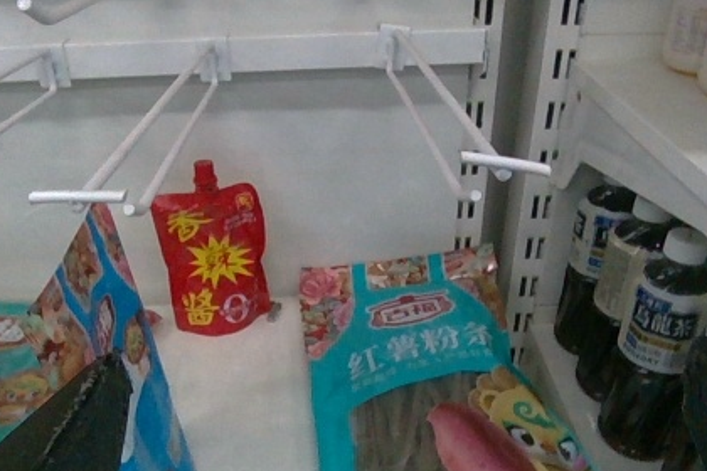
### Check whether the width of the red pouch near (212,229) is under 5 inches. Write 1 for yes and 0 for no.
1

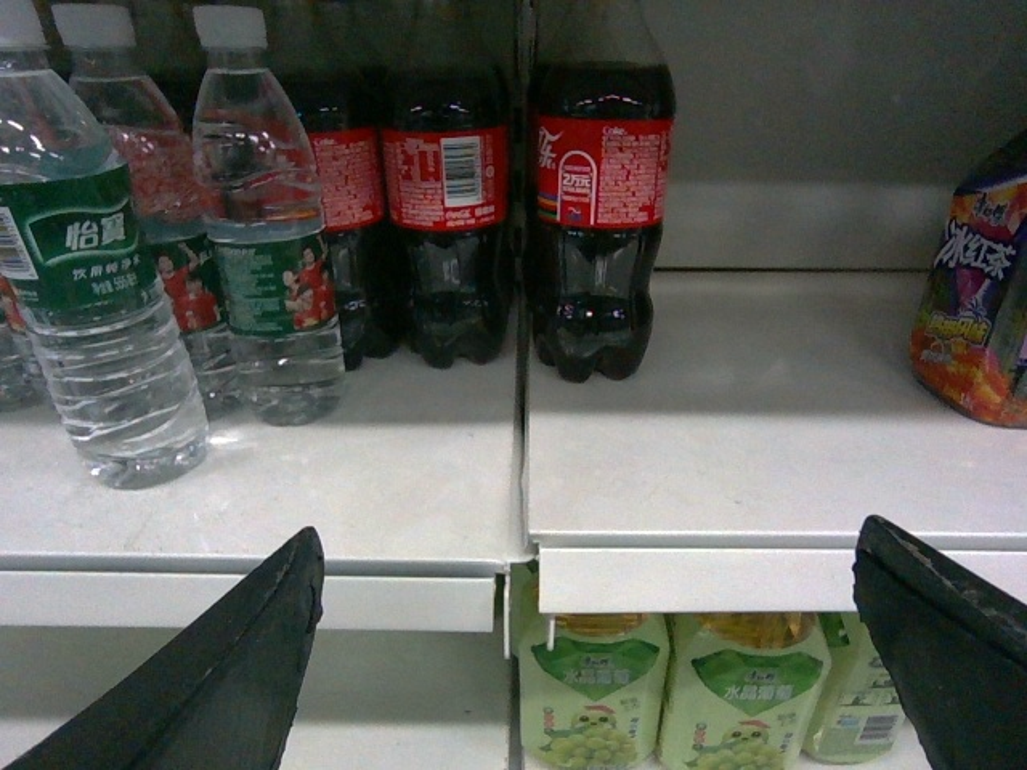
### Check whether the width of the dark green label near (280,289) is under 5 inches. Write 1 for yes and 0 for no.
1

